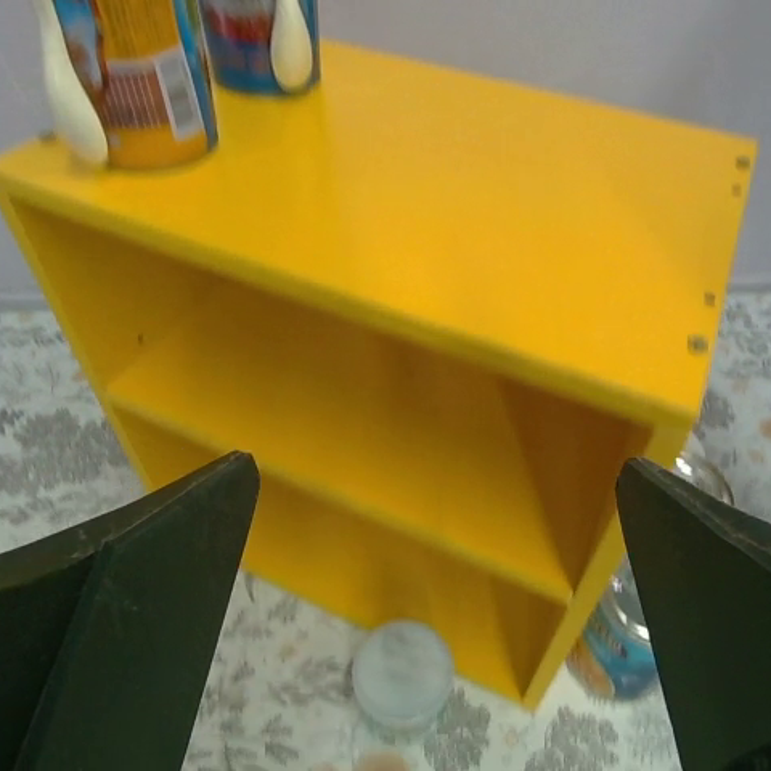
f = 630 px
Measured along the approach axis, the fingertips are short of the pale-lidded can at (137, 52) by 20.2 cm.
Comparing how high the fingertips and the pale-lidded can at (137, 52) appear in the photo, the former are lower.
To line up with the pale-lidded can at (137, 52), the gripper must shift left.
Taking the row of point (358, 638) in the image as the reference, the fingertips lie above it.
